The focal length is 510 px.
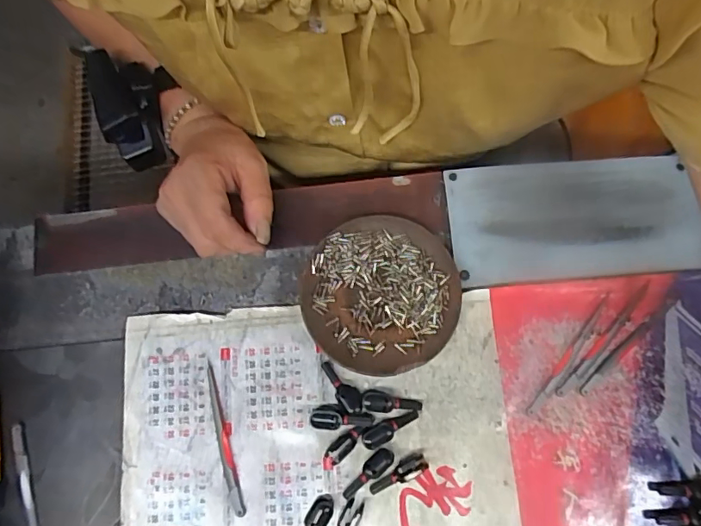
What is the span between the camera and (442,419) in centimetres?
36.5

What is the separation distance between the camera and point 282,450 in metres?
0.363

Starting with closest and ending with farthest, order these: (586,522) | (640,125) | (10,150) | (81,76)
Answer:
(586,522) → (640,125) → (81,76) → (10,150)

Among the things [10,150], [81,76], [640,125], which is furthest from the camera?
[10,150]

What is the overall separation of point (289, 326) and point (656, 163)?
12.36 inches

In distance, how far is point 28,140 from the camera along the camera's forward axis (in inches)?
46.53

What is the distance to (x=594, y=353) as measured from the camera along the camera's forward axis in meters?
0.373

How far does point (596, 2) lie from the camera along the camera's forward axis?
236 millimetres

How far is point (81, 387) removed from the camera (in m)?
0.377

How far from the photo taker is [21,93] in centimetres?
125.0

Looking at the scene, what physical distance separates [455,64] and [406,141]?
9.1cm

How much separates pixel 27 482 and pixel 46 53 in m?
1.277

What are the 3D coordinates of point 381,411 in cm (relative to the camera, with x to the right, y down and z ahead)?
(2.2, 10.5, 35.9)

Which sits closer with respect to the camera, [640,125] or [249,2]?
[249,2]

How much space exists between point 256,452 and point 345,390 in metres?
0.077

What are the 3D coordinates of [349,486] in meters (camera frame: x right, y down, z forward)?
(-0.001, 0.155, 0.353)

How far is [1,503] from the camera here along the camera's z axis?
0.352 metres

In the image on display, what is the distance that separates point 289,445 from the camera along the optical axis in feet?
1.193

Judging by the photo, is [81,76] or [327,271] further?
[81,76]

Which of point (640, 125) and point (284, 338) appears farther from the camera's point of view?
point (640, 125)

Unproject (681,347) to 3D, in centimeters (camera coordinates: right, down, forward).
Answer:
(24.4, 6.2, 37.5)

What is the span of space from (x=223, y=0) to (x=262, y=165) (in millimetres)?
121

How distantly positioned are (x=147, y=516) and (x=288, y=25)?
33.3 cm
